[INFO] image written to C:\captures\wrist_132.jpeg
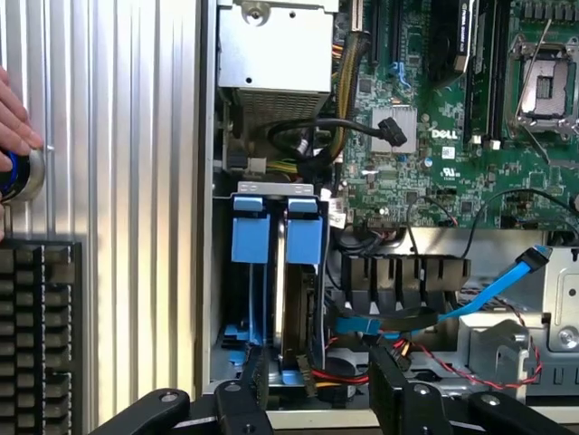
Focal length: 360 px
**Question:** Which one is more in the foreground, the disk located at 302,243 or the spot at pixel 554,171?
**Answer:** disk located at 302,243

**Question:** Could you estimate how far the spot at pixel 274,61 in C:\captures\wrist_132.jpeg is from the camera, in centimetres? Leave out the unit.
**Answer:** 19.6

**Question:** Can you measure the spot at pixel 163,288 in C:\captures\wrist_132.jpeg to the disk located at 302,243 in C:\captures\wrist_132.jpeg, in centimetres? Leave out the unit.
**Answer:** 21.5

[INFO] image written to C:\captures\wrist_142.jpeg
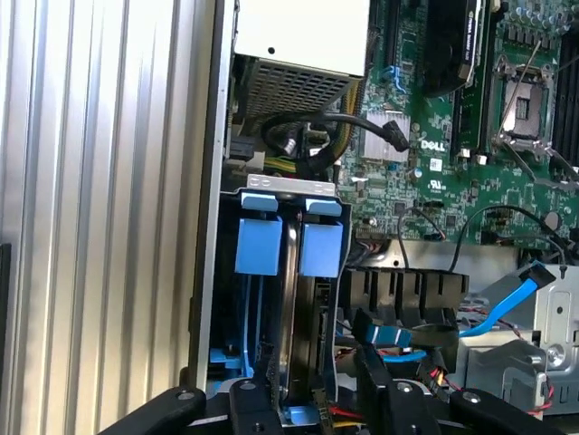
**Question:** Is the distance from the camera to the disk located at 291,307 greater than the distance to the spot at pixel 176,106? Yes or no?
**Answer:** No

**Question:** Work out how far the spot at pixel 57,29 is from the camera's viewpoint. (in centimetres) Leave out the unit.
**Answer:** 28.9

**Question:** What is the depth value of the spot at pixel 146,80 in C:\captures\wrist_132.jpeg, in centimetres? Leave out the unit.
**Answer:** 35.6

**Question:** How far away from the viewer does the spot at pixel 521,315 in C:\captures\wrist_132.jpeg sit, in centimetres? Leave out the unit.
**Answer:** 28.8

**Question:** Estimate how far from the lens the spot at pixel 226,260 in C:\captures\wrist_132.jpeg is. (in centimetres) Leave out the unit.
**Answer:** 24.5

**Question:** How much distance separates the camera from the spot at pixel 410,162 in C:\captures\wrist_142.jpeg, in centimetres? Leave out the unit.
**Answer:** 33.9

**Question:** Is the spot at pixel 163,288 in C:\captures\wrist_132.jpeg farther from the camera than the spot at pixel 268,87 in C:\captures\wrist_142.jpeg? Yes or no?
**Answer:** Yes

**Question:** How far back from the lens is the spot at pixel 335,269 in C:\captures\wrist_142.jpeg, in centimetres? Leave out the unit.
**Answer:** 18.1

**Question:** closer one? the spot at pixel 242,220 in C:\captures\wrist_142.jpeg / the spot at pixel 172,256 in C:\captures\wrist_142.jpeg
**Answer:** spot at pixel 242,220 in C:\captures\wrist_142.jpeg

